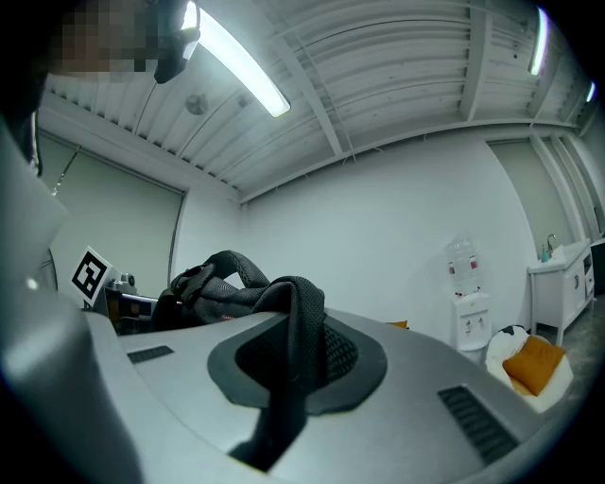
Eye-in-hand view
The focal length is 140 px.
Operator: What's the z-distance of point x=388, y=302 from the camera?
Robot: 1.10 m
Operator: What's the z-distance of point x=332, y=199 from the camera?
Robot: 1.58 m
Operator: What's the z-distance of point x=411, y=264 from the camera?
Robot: 1.08 m
